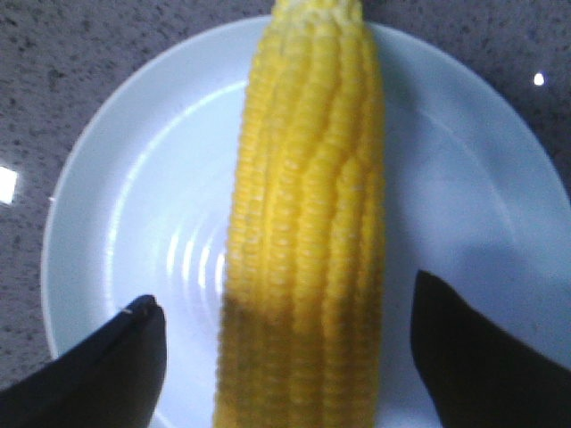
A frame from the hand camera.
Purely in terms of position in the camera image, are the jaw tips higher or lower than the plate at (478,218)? Lower
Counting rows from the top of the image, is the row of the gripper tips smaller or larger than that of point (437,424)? Smaller
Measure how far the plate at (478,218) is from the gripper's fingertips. 7.5 centimetres
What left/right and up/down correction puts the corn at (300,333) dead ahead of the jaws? Right 0.2 centimetres, down 0.2 centimetres
